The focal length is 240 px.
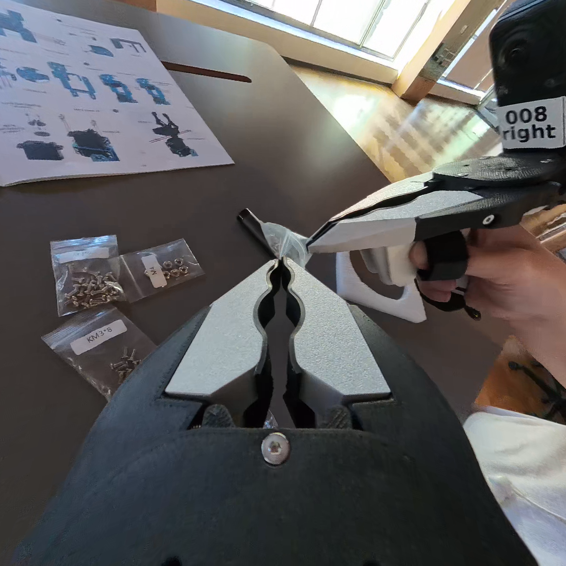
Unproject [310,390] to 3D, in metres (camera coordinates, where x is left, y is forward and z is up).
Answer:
(-0.008, 0.070, -0.032)

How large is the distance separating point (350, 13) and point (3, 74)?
529.8 cm

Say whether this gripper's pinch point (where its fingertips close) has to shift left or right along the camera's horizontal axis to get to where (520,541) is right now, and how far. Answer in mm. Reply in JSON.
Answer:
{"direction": "right", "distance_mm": 42}

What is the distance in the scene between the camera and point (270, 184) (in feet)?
1.012

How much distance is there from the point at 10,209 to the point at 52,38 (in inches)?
10.40

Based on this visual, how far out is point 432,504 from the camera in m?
0.043

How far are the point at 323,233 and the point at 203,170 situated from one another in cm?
19.2

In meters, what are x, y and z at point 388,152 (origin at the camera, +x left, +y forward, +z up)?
(-1.479, 3.324, 1.830)

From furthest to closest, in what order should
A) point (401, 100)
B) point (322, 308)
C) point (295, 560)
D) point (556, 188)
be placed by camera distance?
point (401, 100) > point (556, 188) > point (322, 308) > point (295, 560)

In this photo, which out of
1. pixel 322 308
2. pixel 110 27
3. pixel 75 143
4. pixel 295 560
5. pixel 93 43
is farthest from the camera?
pixel 110 27

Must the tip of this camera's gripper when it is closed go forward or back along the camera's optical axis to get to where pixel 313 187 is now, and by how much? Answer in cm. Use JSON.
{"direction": "forward", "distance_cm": 19.0}

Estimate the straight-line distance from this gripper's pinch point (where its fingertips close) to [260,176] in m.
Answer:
0.201

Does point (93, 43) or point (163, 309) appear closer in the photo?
point (163, 309)

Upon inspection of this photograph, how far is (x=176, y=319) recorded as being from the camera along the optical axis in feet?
0.607

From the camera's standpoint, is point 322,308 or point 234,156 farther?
point 234,156

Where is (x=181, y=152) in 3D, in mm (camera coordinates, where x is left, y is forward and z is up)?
(117, 274, 151)

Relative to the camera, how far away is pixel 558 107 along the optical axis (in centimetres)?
13.2

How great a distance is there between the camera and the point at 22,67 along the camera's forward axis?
24.0cm

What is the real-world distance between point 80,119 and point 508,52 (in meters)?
0.349

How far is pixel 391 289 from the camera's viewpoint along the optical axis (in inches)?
11.81

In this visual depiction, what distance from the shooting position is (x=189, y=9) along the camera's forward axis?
2390mm

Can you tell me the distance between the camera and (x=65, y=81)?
25.5 cm

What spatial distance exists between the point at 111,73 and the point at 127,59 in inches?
1.93

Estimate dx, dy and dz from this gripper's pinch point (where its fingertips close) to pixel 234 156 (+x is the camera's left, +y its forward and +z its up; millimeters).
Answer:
(62, 155, 150)

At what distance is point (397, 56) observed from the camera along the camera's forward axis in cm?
472.0

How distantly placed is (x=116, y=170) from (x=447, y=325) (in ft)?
1.365

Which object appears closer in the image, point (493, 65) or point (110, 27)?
point (493, 65)
